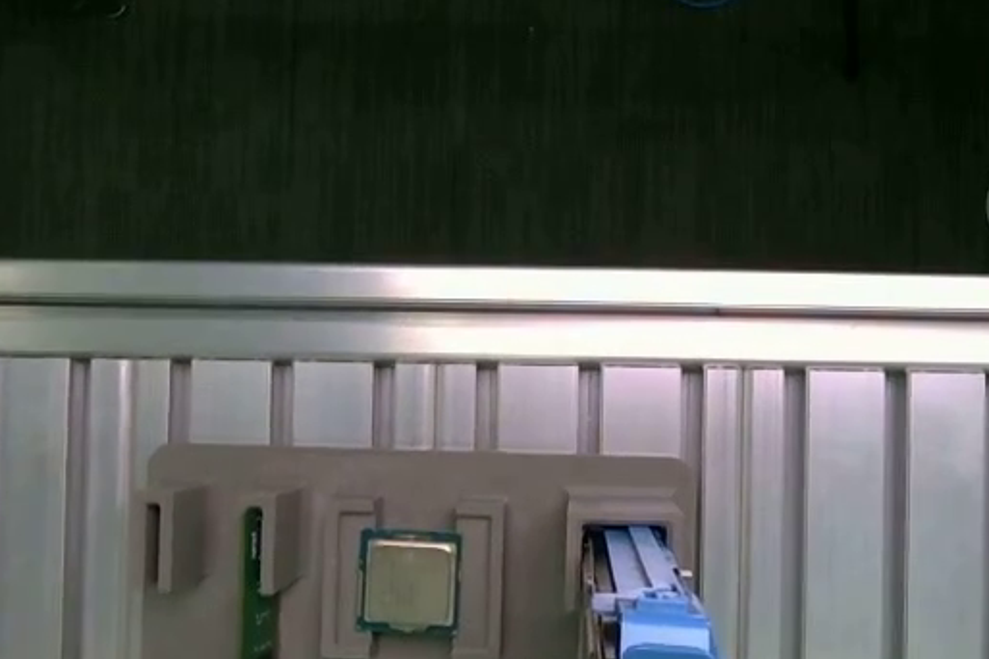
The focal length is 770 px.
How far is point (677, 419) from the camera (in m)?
0.294
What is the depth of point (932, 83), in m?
1.139
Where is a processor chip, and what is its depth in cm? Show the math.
Location: (409, 569)
Opposite edges: (406, 630), (411, 532)
Size in pixels = sqrt((411 - 406)^2 + (630 - 532)^2) = 98 px
True size: about 3.5 cm
Distance = focal length * true size / size in pixels = 770 * 3.5 / 98 = 27.5 cm
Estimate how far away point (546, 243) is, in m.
1.111
